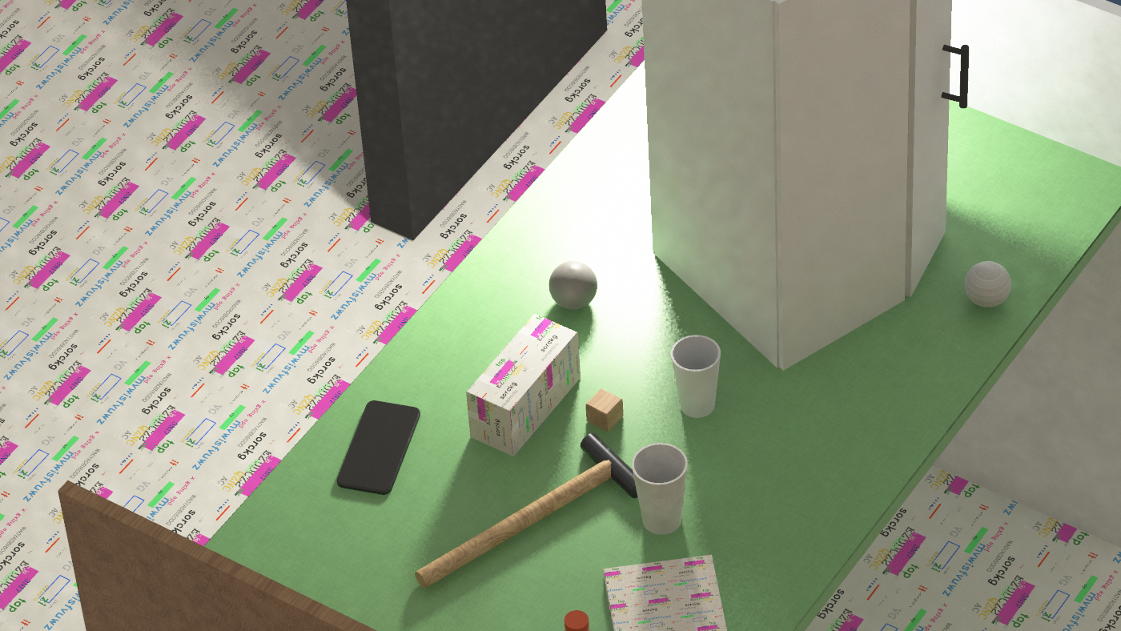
<question>how far away is the ball at [987, 284] from the camera in this shot</question>
<answer>5.64 m</answer>
<question>How far do you reckon the phone at [378, 447] is from the hammer at [536, 510]?</question>
<answer>0.25 m</answer>
<question>how about the spot at pixel [601, 419], is it farther than 4 m from the camera
(Y/N)</question>
<answer>Y</answer>
